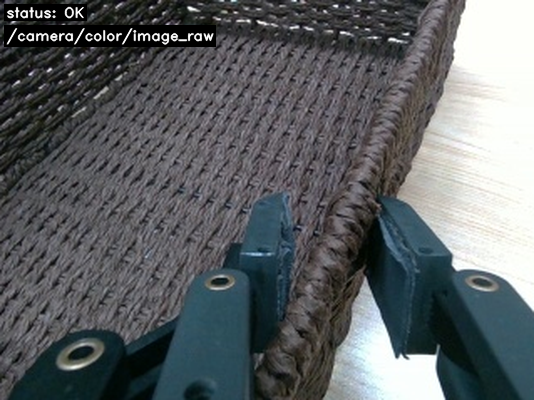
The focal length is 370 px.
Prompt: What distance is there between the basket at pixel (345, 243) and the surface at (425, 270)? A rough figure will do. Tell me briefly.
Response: ~2 centimeters

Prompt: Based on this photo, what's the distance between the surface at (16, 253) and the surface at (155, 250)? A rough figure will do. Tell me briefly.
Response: 9 centimeters or so.

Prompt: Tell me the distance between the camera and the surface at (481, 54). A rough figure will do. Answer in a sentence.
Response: I'd say 28 centimeters.

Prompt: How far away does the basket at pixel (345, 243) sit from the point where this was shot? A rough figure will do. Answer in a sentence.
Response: I'd estimate 8 centimeters.

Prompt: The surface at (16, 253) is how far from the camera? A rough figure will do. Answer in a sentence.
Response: That's 23 centimeters.

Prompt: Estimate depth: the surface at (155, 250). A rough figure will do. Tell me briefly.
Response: About 21 centimeters.

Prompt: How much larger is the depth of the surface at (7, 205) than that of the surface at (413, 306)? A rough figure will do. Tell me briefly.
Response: By about 18 centimeters.

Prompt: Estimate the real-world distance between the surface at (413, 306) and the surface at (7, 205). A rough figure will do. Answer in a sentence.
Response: I'd say 27 centimeters.

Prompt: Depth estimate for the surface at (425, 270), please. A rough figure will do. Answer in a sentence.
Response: The depth is 7 centimeters.

